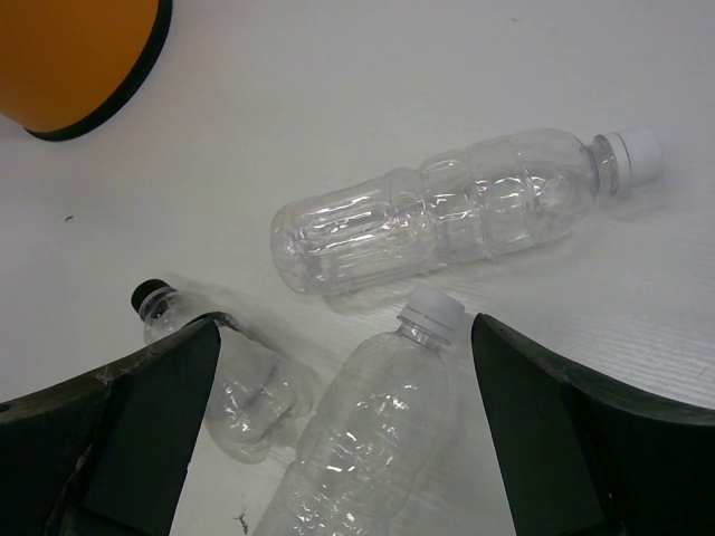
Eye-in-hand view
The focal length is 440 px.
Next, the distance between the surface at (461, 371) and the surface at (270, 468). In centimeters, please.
Approximately 13.9 cm.
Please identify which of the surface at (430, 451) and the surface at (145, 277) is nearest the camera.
The surface at (430, 451).
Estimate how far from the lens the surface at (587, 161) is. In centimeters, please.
Approximately 22.0 cm.
